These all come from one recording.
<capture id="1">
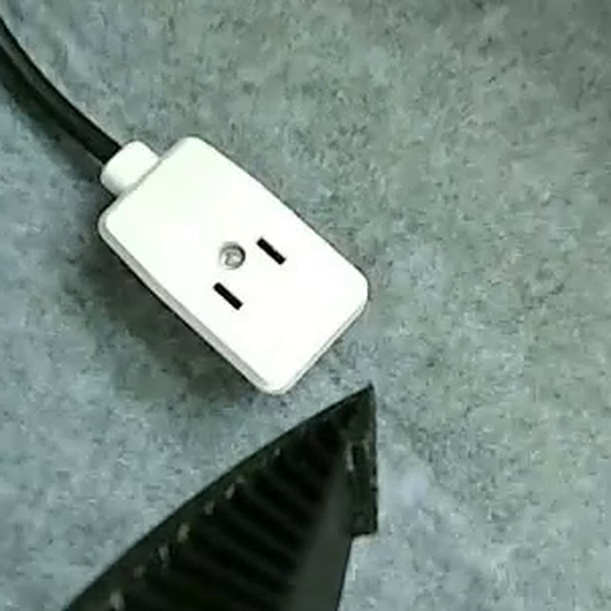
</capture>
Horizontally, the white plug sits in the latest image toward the left.
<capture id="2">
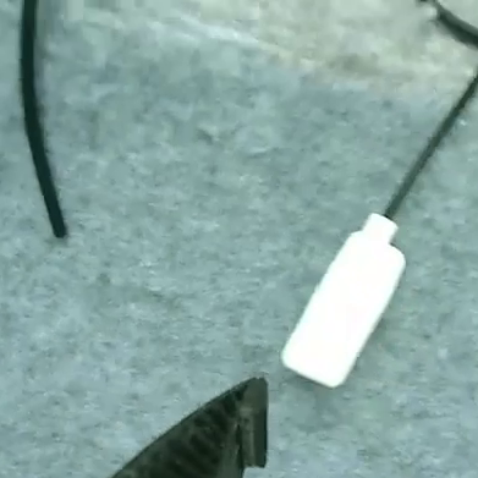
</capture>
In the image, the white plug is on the right.
